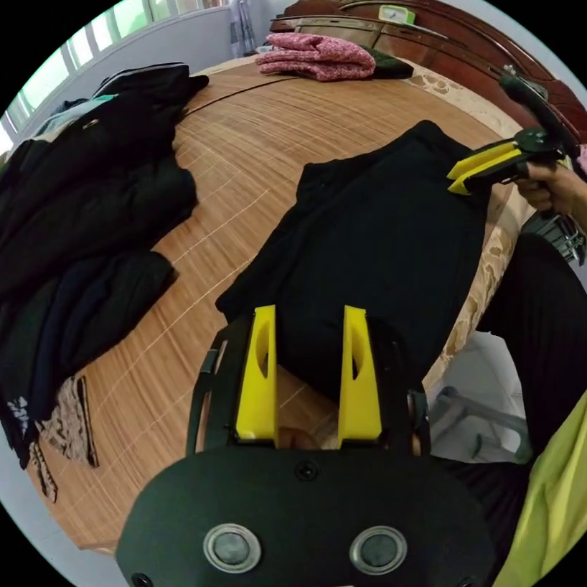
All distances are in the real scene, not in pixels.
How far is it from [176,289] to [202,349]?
0.086 m

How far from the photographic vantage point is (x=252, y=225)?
0.254m

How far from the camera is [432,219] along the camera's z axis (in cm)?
21.8

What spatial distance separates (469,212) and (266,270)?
313mm

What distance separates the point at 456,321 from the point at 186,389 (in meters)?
0.318

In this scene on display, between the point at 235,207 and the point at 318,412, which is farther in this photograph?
the point at 235,207

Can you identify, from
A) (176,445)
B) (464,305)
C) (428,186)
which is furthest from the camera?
(428,186)

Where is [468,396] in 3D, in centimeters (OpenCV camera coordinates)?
(69.9, 39.6, 54.8)

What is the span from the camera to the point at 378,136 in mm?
322

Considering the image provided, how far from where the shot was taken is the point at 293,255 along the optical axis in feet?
0.719

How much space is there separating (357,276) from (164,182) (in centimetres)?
30.4

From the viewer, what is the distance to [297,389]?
0.589 feet

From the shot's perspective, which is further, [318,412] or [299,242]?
[299,242]

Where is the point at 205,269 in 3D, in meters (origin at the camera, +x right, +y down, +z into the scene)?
(-0.108, -0.031, 0.237)

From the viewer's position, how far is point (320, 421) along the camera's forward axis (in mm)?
166

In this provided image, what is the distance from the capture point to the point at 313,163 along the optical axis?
11.54 inches

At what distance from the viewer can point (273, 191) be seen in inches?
10.75

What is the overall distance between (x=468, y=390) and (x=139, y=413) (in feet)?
3.760

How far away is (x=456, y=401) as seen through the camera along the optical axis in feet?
1.776

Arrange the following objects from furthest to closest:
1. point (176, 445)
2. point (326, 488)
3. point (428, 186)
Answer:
point (428, 186) > point (176, 445) > point (326, 488)

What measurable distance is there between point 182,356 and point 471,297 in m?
0.359

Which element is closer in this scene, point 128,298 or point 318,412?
point 318,412

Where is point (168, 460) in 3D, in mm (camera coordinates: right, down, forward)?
(-149, 185, 155)
